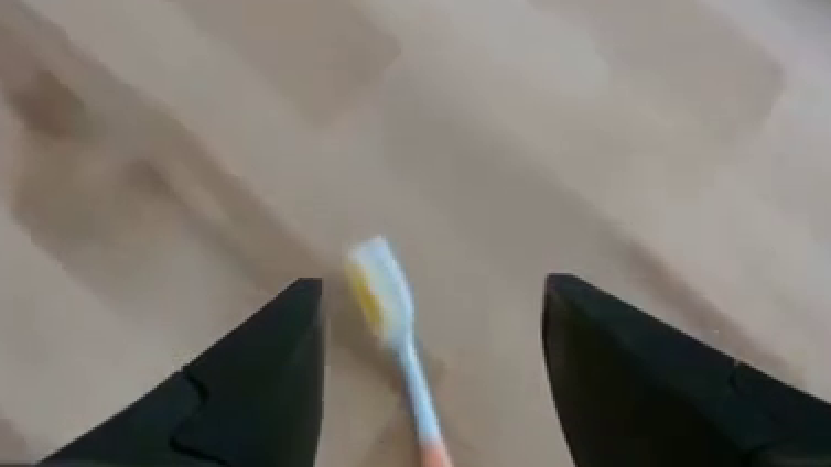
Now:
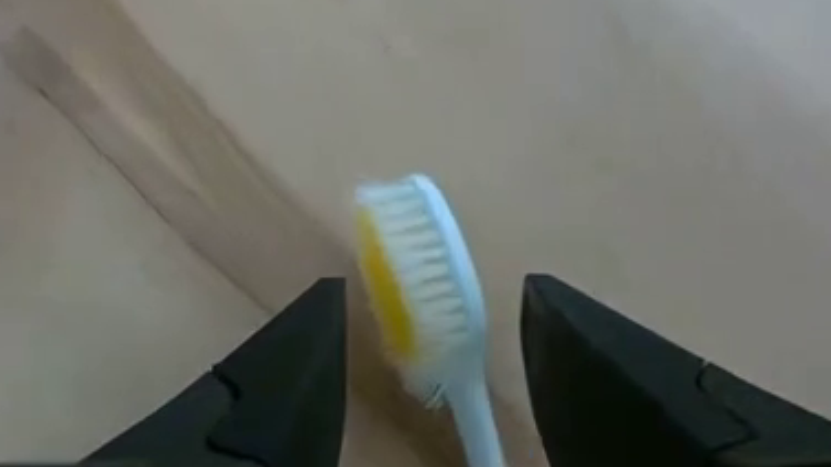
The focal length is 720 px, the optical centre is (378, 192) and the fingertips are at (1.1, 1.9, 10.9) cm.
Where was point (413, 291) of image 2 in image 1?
[378, 294]
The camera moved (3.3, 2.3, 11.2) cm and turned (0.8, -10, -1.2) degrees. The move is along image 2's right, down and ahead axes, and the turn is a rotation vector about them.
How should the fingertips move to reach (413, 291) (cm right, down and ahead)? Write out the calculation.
In image 1: (378, 294)
Lens distortion: small
With the camera's turn undone = (378, 294) rotated by (-0.8, 10, 1.2) degrees = (503, 307)
Shift in x = 503 - 413 = 90 px
Pixels from centre = 503 - 378 = 125 px
Depth = (focal length · move right - pixels from centre · move ahead) / shift = (720 · 3.3 - 125 · 11.2) / 90 = (2376 - 1400) / 90 = 976 / 90 = 10.8 cm
Right of the camera = (x - centre x) · depth / focal length = (413 - 378) · 10.8 / 720 = 0.5 cm
Down from the camera = (y - centre y) · depth / focal length = (291 - 192) · 10.8 / 720 = 1.5 cm
From the fingertips = (right, down, depth) - fingertips = (0.5, 1.5, 10.8) - (1.1, 1.9, 10.9) = (-0.6, -0.4, -0.1) cm
Between the fingers? yes
